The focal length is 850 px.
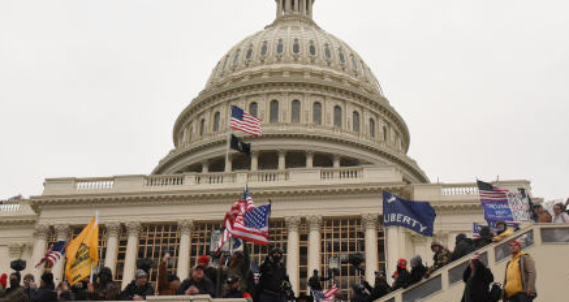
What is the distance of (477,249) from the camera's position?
23.4 m

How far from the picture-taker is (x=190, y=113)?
79273mm

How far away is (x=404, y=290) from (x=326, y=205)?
24.9 meters

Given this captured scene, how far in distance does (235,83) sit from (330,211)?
1247 inches

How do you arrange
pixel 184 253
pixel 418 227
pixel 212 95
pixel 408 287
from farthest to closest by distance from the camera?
pixel 212 95
pixel 184 253
pixel 418 227
pixel 408 287

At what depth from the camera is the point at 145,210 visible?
49.0m

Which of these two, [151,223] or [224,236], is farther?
[151,223]

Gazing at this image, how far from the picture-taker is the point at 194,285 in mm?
15259

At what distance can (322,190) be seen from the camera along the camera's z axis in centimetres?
4752

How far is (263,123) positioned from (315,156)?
6162mm

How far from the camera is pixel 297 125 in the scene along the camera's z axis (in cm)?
7117

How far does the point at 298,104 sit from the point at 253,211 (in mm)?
48583

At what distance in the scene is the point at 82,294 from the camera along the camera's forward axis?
16.6 metres

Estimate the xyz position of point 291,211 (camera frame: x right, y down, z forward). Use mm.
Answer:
(362, 3375, 47602)

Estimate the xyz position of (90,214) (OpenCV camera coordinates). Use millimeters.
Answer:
(-11217, 3649, 49197)

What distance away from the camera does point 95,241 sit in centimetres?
2464

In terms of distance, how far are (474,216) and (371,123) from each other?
29.4 metres

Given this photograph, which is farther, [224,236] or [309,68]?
[309,68]

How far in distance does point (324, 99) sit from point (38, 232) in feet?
108

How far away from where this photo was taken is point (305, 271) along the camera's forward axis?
150 feet

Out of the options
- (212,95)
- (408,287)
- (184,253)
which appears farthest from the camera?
(212,95)

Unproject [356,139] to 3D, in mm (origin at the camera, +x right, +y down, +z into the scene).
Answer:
(5870, -910, 69827)

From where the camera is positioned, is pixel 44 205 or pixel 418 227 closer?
pixel 418 227
